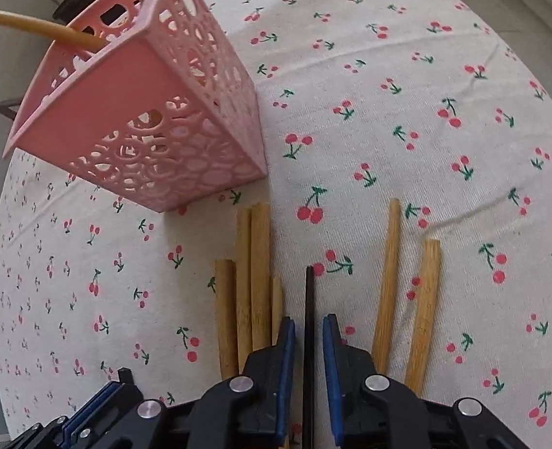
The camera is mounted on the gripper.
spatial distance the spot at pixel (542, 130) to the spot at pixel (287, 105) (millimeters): 143
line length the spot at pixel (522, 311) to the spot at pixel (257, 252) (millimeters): 123
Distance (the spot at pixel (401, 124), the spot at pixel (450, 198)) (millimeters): 44
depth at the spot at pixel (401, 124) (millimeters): 133
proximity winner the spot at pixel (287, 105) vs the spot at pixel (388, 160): spot at pixel (388, 160)
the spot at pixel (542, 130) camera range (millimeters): 107
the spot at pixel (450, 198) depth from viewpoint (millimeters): 117
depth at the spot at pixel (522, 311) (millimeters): 92
